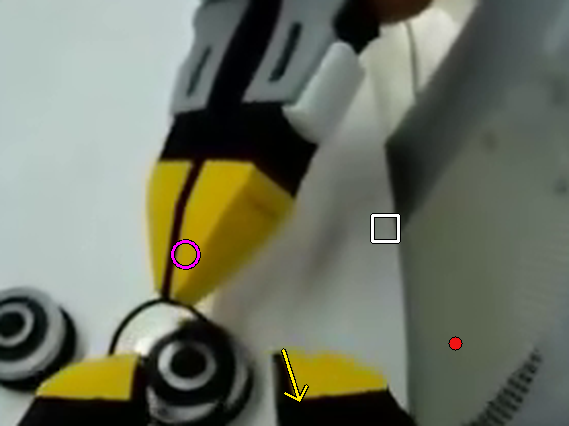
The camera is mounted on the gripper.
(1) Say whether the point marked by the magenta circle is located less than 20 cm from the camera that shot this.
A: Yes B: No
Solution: A
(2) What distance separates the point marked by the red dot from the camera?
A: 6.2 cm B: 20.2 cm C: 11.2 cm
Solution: B
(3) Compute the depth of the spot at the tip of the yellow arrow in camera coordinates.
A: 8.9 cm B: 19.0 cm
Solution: A
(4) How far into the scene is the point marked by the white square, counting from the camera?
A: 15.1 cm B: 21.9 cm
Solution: B
